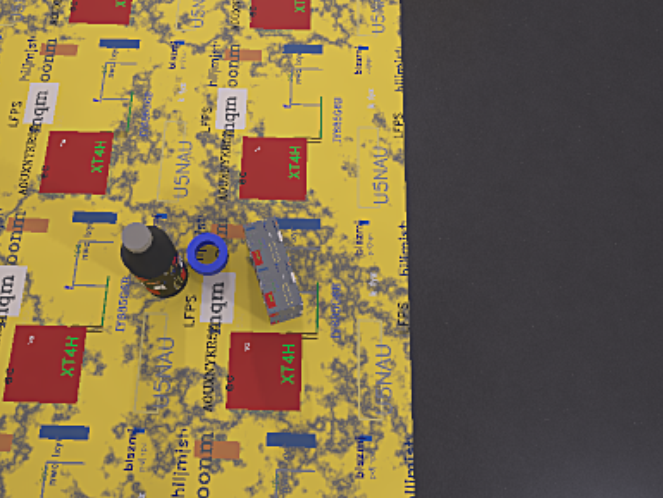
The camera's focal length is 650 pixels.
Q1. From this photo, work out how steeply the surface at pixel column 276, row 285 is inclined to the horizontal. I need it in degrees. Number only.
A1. 0

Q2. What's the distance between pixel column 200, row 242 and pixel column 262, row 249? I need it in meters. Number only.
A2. 0.107

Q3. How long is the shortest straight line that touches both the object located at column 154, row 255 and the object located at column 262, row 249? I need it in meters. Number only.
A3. 0.084

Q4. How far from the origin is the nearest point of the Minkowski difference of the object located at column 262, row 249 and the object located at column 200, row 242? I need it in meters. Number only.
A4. 0.026

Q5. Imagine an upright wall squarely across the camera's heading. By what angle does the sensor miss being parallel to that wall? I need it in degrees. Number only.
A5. 74

